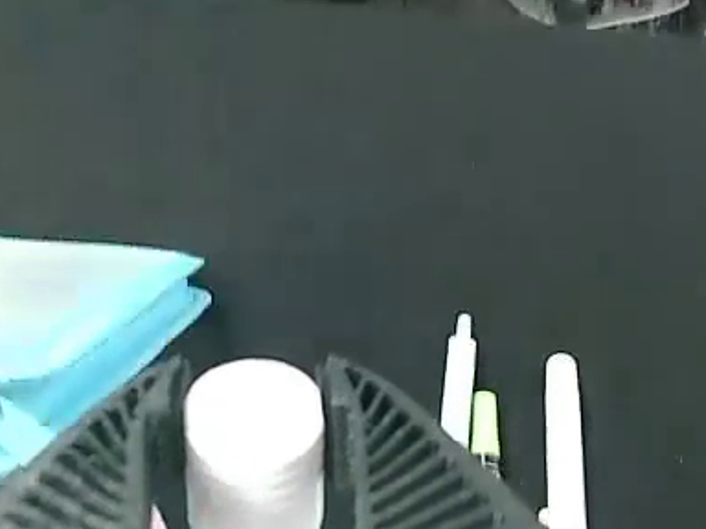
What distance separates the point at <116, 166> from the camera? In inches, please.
That's 14.6 inches.

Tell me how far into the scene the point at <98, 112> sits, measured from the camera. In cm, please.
Close to 38.8 centimeters.

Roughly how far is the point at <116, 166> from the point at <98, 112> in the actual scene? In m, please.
The distance is about 0.036 meters.

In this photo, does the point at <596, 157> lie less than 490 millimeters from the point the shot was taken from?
yes

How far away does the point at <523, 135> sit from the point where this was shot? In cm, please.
38.3 centimeters.

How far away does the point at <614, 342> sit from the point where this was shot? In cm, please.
Around 32.7 centimeters.

